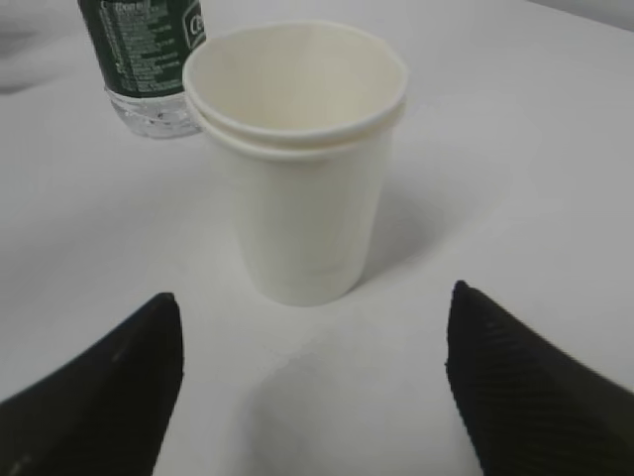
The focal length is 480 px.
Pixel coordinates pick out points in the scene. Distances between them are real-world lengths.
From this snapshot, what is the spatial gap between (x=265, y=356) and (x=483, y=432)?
0.10 meters

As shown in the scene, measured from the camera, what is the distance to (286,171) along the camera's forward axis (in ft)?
0.45

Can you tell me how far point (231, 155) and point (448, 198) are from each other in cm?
13.4

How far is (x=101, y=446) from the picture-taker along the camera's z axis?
0.243ft

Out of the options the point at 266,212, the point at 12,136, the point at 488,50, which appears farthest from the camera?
the point at 488,50

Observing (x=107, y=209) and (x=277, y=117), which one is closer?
(x=277, y=117)

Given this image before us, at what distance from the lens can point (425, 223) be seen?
0.23 metres

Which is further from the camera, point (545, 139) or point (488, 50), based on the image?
point (488, 50)

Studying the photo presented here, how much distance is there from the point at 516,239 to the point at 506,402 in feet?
0.48

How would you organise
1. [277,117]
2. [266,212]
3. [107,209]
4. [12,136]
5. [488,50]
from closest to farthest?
[266,212] → [277,117] → [107,209] → [12,136] → [488,50]

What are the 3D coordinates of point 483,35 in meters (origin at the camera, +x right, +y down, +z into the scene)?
(0.129, -0.145, 0.383)

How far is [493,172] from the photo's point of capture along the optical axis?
256 mm

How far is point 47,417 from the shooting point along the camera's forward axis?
6.9 centimetres

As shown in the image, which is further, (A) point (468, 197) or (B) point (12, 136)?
(B) point (12, 136)

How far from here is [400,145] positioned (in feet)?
0.90

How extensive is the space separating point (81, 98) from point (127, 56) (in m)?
0.10

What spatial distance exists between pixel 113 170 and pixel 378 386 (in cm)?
18.3

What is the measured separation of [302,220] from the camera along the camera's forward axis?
153 millimetres

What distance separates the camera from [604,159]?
0.26m

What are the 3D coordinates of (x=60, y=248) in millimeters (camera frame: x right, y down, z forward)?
(-117, 13, 221)

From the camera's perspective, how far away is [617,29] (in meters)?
0.39

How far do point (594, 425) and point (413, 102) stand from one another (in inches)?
10.44

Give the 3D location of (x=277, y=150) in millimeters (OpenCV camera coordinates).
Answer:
(-11, -19, 132)
